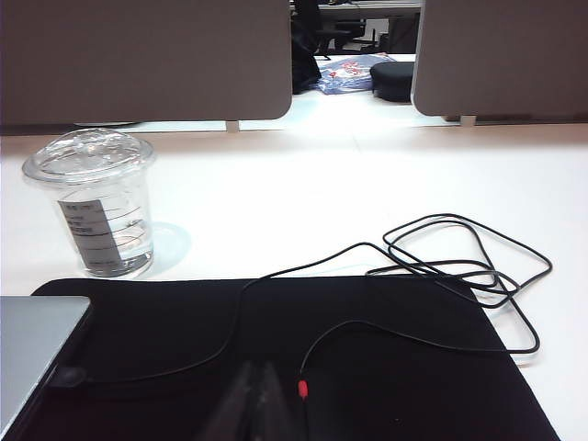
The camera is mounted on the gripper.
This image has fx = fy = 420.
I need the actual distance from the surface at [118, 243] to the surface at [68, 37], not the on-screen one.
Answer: about 42.7 cm
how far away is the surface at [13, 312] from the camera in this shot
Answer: about 29.4 cm
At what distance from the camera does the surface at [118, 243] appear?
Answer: about 34.1 cm
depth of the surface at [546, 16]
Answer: about 59.7 cm
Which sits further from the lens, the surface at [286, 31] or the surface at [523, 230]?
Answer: the surface at [286, 31]
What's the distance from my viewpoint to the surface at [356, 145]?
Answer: about 64.1 cm
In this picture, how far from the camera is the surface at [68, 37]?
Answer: about 60.3 cm
